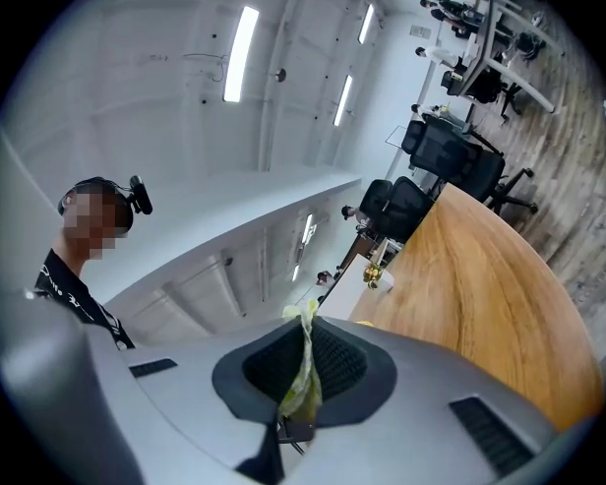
d(point [182, 254], point [188, 139]) (metres) = 1.91
depth reading for point [302, 122] (metres) = 3.06
less depth (point [289, 235] vs point [182, 254]) = point [182, 254]
distance from point [241, 294] to point [302, 122] (metres) = 5.76
